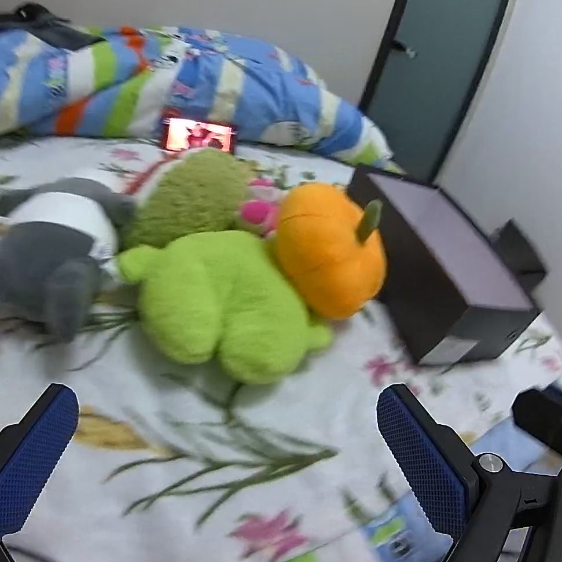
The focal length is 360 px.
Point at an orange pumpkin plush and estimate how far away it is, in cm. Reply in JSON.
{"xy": [329, 251], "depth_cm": 31.5}
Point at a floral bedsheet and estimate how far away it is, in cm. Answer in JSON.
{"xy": [207, 504], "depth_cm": 23.0}
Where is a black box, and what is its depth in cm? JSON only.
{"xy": [458, 306], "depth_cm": 31.1}
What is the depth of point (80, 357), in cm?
30.1
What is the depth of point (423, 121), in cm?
152.8
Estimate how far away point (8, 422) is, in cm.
23.5
